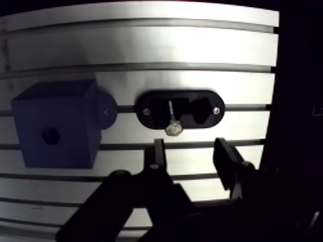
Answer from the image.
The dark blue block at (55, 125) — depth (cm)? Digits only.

21.4

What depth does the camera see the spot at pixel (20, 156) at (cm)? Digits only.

30.0

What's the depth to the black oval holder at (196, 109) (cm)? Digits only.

25.9

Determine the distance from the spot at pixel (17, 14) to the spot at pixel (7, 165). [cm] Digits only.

21.1

